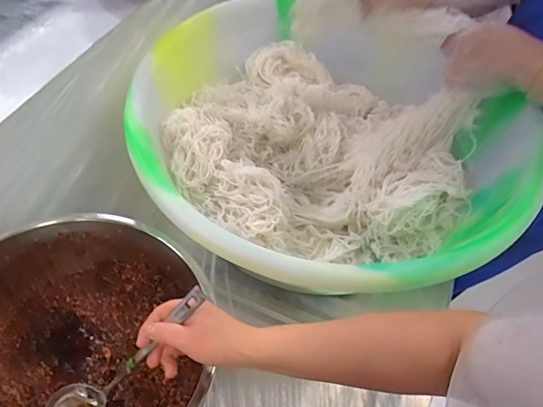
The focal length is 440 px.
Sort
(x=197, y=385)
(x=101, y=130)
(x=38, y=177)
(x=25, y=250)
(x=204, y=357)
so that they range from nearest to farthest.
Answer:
(x=204, y=357) < (x=197, y=385) < (x=25, y=250) < (x=38, y=177) < (x=101, y=130)

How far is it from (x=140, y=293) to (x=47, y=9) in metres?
0.48

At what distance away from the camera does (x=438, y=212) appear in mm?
745

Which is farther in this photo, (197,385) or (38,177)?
(38,177)

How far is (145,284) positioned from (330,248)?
306 millimetres

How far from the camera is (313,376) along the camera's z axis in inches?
16.70

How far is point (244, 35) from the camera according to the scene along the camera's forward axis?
0.88 m

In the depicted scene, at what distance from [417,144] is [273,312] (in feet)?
1.23

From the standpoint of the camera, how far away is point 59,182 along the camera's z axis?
666 millimetres

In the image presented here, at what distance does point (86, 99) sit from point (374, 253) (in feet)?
1.78

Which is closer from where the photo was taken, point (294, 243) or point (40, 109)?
point (40, 109)

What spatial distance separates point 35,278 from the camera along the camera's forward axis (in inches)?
24.08

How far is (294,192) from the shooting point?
78.7 cm

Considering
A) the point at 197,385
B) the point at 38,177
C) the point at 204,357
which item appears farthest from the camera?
the point at 38,177

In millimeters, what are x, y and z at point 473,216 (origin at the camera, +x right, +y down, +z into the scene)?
(328, 23, 753)

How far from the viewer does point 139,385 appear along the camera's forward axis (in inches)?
20.86

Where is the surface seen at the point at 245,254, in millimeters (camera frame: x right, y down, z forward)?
(-32, 62, 531)

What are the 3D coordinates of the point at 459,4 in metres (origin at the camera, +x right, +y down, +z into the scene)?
(0.310, -0.329, 0.784)

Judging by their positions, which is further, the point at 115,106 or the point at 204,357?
the point at 115,106

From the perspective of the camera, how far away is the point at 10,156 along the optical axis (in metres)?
0.60

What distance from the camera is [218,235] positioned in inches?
21.09

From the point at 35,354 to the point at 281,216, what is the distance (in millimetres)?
396

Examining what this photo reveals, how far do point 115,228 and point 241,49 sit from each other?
0.47 m
